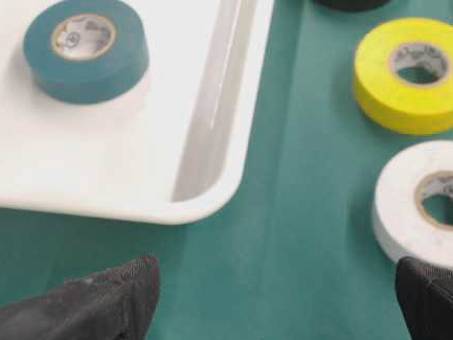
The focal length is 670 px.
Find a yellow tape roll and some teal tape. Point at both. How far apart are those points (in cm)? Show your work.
Yellow tape roll: at (405, 107), depth ≈ 37.5 cm
Teal tape: at (85, 46), depth ≈ 40.5 cm
Difference in the image plane ≈ 19.5 cm
Depth difference = 40.5 - 37.5 = 3.0 cm
Straight-line distance = sqrt(difference in the image plane^2 + depth difference^2) = sqrt(19.5^2 + 3.0^2) = 19.7 cm
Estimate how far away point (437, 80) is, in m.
0.404
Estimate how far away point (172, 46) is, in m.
0.419
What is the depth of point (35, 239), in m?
0.354
